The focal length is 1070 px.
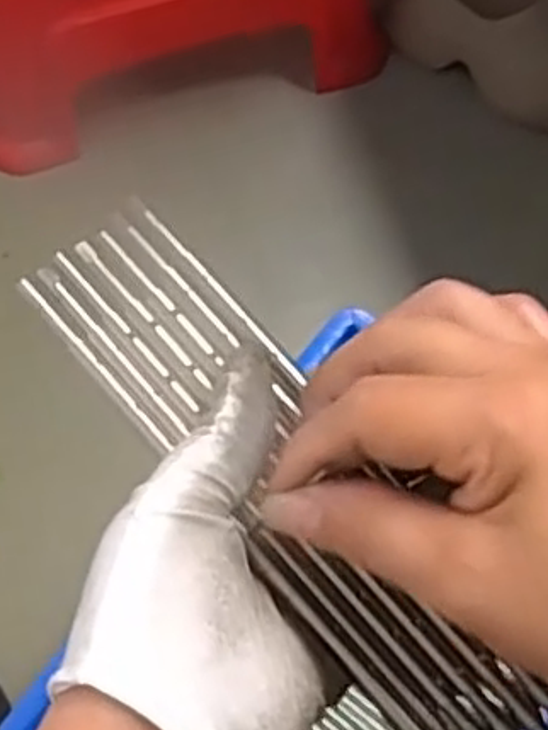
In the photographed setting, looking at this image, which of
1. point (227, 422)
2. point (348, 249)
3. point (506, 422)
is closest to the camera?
point (506, 422)

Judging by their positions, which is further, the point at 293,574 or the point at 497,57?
the point at 497,57

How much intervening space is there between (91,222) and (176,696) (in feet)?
2.281

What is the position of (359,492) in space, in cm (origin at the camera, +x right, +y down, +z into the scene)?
(2.3, 3.4, 29.6)

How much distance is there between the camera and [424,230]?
0.957m

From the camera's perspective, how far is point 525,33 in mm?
948

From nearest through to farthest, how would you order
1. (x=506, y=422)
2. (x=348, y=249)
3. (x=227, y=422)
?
(x=506, y=422) < (x=227, y=422) < (x=348, y=249)

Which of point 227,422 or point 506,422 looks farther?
point 227,422

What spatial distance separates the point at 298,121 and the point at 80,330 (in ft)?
2.257

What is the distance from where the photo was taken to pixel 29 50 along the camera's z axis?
0.802 meters

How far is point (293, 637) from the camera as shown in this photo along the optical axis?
318 millimetres

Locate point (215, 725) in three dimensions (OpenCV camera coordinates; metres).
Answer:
(-0.016, 0.093, 0.282)

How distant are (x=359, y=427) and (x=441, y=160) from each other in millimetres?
742

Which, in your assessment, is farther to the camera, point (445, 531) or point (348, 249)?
point (348, 249)

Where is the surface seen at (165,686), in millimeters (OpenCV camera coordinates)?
(-28, 83, 278)

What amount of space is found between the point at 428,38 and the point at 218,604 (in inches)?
32.08

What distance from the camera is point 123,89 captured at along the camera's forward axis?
98.1 centimetres

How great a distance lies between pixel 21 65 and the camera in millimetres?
812

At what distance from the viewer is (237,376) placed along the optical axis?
1.068ft

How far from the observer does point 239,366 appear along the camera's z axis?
32.8 cm

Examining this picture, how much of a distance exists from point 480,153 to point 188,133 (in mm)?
270

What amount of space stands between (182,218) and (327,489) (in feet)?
2.182

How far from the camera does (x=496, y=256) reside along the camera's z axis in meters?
0.962
